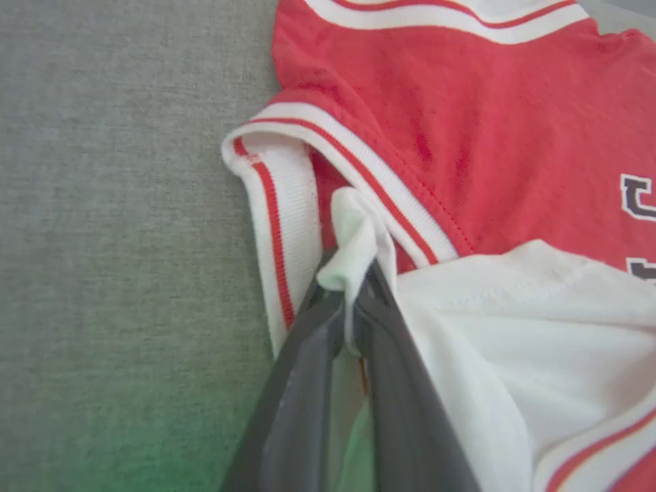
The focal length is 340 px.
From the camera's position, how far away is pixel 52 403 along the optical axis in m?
0.078

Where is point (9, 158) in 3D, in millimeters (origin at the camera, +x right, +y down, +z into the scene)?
(-89, -24, 90)

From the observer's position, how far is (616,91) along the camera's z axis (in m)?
0.165

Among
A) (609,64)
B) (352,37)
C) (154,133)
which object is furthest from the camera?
(609,64)

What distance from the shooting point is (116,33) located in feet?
0.353

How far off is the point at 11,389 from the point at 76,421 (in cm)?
1.7

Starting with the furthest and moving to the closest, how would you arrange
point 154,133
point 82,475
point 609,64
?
1. point 609,64
2. point 154,133
3. point 82,475

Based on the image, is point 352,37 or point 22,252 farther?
point 352,37

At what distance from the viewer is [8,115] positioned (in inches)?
3.67

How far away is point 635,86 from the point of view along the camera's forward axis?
0.166 meters

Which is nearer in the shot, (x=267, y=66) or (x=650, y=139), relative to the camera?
(x=267, y=66)

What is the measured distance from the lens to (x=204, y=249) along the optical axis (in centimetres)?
9.3

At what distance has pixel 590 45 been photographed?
0.567 ft

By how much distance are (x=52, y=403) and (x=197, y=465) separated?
0.122 feet

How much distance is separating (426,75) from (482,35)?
51mm

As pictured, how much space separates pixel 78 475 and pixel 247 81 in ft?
0.390

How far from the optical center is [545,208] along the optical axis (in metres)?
0.137

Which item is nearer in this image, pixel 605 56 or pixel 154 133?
pixel 154 133

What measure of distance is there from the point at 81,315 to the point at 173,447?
4.0 centimetres

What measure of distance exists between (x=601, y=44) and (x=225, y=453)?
0.262 meters

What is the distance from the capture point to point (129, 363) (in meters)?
0.083

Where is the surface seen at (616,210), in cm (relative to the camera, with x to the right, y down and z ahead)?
(13.4, -1.6, 14.6)

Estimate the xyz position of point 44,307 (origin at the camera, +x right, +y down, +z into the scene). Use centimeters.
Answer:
(-7.1, 1.5, 8.2)
